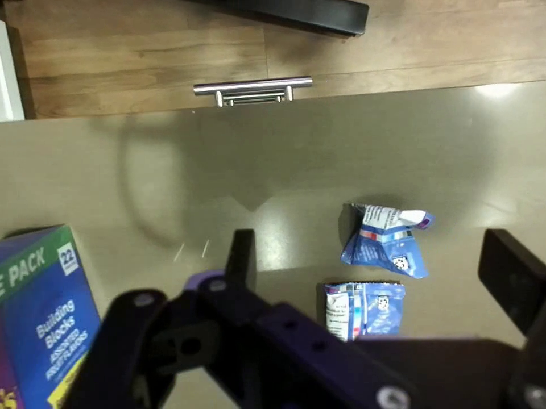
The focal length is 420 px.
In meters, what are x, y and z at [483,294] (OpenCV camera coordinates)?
(0.197, 0.085, 0.383)

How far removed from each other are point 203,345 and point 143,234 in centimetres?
25.6

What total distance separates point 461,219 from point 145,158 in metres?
0.28

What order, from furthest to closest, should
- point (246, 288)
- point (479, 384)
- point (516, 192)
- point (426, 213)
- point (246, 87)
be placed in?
point (246, 87)
point (516, 192)
point (426, 213)
point (246, 288)
point (479, 384)

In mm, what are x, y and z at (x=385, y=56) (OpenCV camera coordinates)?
(351, -464, 1292)

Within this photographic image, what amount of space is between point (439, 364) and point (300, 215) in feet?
0.90

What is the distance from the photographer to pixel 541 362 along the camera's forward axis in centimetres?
7.6

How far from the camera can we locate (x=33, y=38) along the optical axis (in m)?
1.22

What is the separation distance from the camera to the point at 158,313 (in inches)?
4.14

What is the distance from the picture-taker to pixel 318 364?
0.08m

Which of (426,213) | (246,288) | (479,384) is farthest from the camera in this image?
(426,213)

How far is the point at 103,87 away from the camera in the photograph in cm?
125.9

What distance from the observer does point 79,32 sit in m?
1.23

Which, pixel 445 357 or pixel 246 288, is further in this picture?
pixel 246 288

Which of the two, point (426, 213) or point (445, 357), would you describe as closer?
point (445, 357)

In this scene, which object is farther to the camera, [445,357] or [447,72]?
[447,72]

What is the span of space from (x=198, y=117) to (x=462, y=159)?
22.9 centimetres

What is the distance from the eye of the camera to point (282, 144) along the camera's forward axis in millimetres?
349

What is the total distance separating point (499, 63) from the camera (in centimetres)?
131.2

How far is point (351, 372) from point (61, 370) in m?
0.28

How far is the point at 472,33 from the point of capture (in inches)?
50.90

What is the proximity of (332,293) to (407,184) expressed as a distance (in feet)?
0.38

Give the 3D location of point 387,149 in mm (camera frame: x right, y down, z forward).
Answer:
(98, -47, 354)
